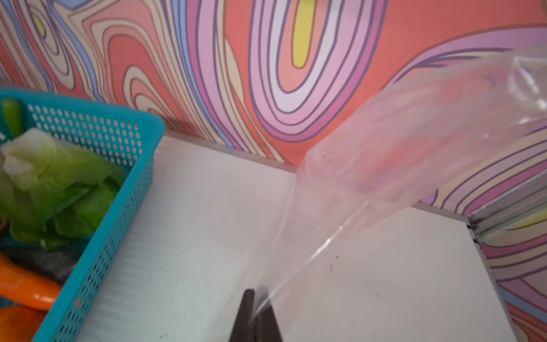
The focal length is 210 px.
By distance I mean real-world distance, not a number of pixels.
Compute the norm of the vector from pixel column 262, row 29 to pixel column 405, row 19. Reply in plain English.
I'd say 18.9 centimetres.

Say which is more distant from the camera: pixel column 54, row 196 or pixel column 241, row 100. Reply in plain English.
Looks like pixel column 241, row 100.

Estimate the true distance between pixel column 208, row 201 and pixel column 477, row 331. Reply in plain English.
About 44.1 centimetres, straight-line.

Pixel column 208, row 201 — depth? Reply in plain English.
36.0 centimetres.

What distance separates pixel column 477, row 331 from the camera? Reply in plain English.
32.7 centimetres from the camera.

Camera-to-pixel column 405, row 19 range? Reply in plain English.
The camera is 29.4 centimetres from pixel column 405, row 19.

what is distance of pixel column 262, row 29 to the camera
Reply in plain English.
Around 32.5 centimetres.

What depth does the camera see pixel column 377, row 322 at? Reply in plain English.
Looks like 30.3 centimetres.

